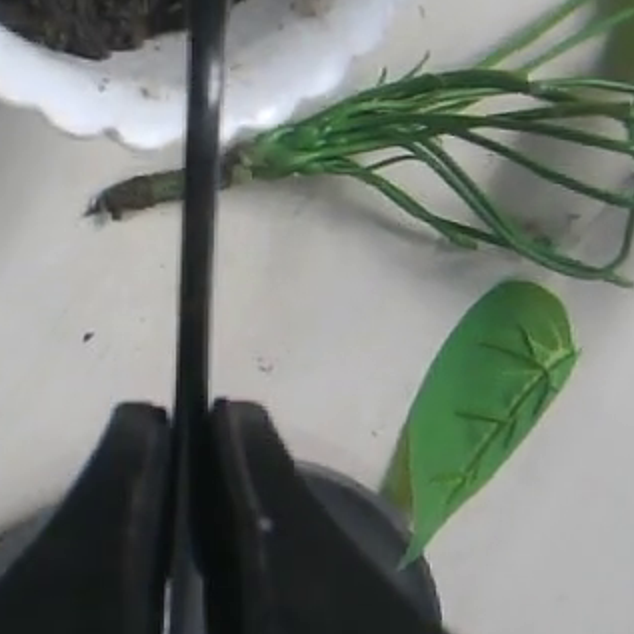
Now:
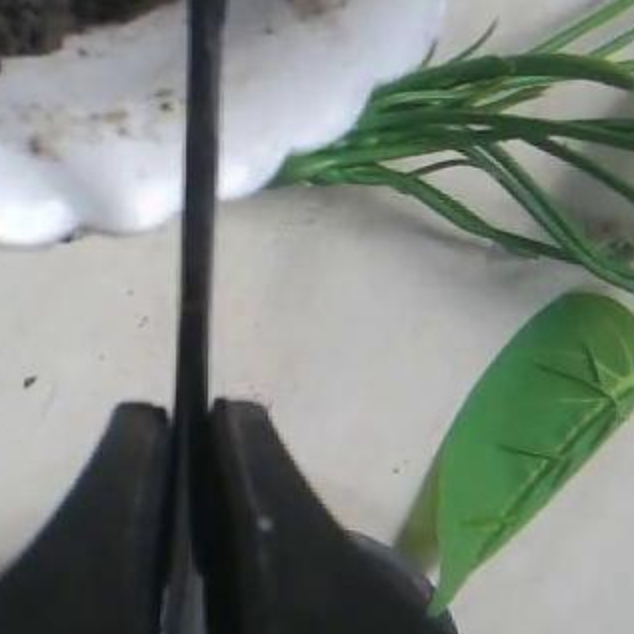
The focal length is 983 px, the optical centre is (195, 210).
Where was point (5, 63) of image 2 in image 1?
[112, 53]
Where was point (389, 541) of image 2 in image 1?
[371, 496]
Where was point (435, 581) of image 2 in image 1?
[412, 528]
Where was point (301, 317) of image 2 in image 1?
[292, 293]
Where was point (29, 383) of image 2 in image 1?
[87, 338]
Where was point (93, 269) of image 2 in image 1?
[134, 246]
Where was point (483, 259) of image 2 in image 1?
[432, 250]
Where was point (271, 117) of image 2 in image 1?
[288, 76]
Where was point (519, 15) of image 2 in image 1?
[446, 52]
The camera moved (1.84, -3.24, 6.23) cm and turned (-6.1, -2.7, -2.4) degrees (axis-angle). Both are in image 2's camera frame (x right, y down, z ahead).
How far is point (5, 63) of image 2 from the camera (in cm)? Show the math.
Match in image 1: (112, 53)
Lens distortion: small
Corrected for the turn = (112, 53) rotated by (6.1, 2.7, 2.4) degrees = (166, -58)
Shift in x = 166 - 5 = 161 px
Pixels from centre = 166 - 195 = -29 px
Depth = (focal length * move right - pixels from centre * move ahead) / shift = (983 * 1.84 - (-29) * 6.23) / 161 = (1808.72 - (-180.67)) / 161 = 1989.39 / 161 = 12.4 cm
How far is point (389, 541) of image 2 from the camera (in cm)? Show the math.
Match in image 1: (371, 496)
Lens distortion: small
Corrected for the turn = (371, 496) rotated by (6.1, 2.7, 2.4) degrees = (404, 395)
Shift in y = 395 - 541 = -146 px
Pixels from centre = 395 - 210 = 185 px
Depth = (focal length * move down - pixels from centre * move ahead) / shift = (983 * (-3.24) - 185 * 6.23) / (-146) = (-3184.92 - 1152.55) / (-146) = -4337.47 / (-146) = 29.7 cm
